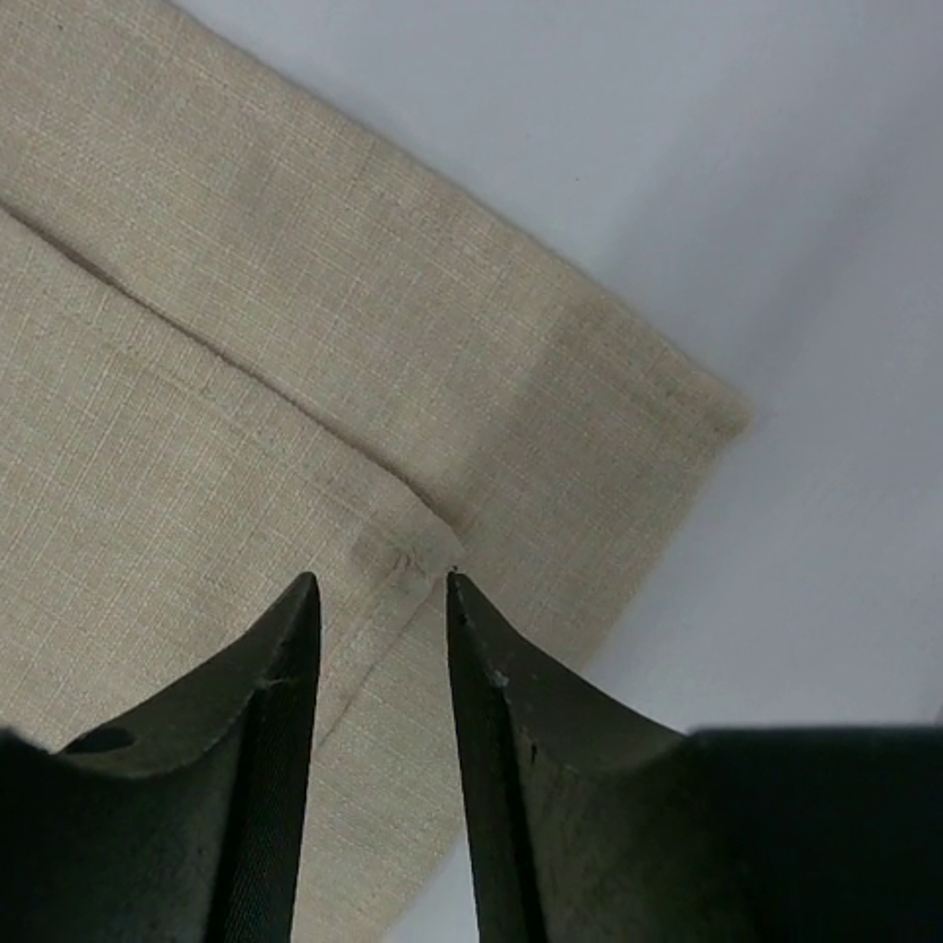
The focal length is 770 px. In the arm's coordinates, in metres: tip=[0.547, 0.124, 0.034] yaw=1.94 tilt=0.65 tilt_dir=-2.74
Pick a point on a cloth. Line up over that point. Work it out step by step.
Cloth: at (207, 191)
Going straight down, the gripper lands at: (381, 550)
Error right in the image ≈ -0.034 m
Error up in the image ≈ 0.074 m
Image right, in the arm's axes = (cos(yaw), sin(yaw)) = (cos(1.94), sin(1.94)) = (-0.361, 0.933)
Image up, in the arm's axes = (-sin(yaw), cos(yaw)) = (-0.933, -0.361)
Move = error right · image right + error up · image up = -0.034 · (-0.361, 0.933) + 0.074 · (-0.933, -0.361) = (-0.057, -0.058) m
Target = tip + move = (0.547, 0.124) + (-0.057, -0.058) = (0.490, 0.066) m
Distance to move = √((-0.057)² + (-0.058)²) = 0.081 m
Lined up already (within 0.02 m)? 0.081 ≥ 0.02, so no
